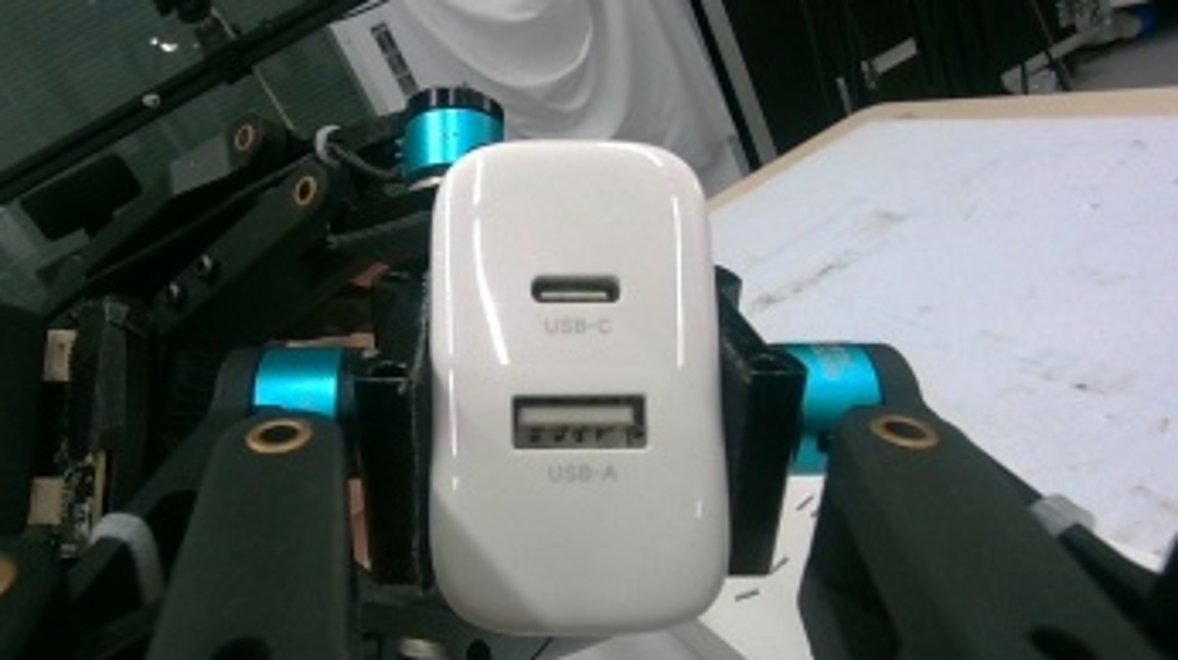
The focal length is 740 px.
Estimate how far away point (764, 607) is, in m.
0.221
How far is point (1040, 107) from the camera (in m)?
0.489
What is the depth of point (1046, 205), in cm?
38.6
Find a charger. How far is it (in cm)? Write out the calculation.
Location: (570, 392)
Opposite edges: (580, 141), (580, 634)
Size in the image = 634 - 141 = 493 px
Real size ≈ 5.6 cm
Distance = focal length * real size / size in the image = 740 * 5.6 / 493 = 8.4 cm
